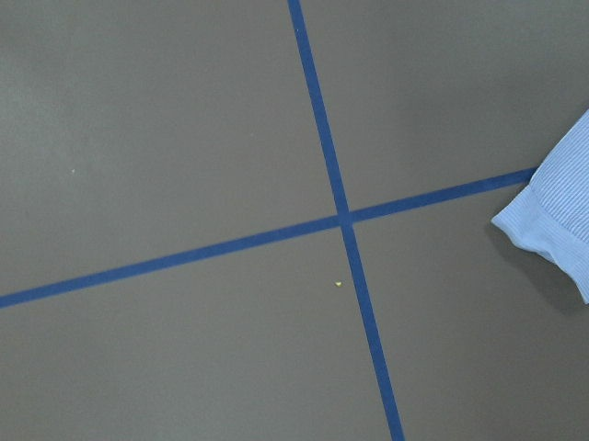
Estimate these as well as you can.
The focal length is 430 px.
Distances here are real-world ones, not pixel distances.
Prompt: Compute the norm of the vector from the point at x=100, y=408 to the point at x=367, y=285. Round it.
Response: It's about 24 centimeters.

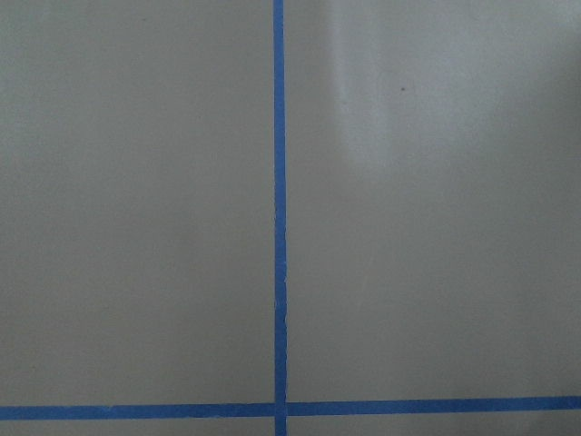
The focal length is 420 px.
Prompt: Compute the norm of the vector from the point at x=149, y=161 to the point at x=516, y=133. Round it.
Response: It's about 34 centimeters.

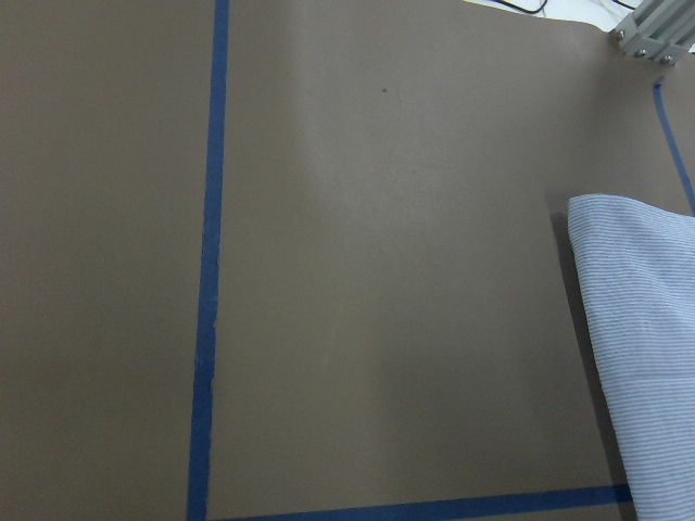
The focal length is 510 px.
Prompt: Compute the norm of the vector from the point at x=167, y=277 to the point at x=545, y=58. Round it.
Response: It's about 37 centimeters.

